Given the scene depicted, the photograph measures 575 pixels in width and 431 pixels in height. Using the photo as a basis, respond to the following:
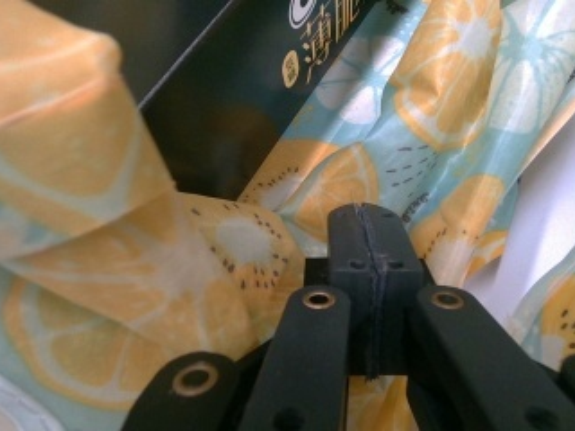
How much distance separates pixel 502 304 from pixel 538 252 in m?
0.026

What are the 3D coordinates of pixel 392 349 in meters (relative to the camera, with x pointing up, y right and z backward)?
(-0.027, 0.021, -0.077)

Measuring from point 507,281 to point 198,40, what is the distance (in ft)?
0.307

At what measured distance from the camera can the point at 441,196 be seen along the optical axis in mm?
98

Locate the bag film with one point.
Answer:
(236, 250)

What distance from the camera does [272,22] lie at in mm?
99

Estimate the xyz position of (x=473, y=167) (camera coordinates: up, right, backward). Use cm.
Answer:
(1.2, 4.7, -9.5)

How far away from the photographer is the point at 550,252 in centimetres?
10.3

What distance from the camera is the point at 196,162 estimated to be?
0.316 feet

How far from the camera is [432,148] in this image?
98mm

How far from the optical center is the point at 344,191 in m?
0.099

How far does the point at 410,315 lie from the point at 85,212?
5.6 cm

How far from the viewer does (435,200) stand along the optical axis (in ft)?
0.322

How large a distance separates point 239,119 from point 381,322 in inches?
2.53

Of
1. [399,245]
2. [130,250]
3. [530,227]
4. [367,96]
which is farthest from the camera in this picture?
[367,96]

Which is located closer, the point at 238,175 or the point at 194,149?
the point at 194,149

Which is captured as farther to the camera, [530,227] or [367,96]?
[367,96]

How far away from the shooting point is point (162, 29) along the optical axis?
0.080m
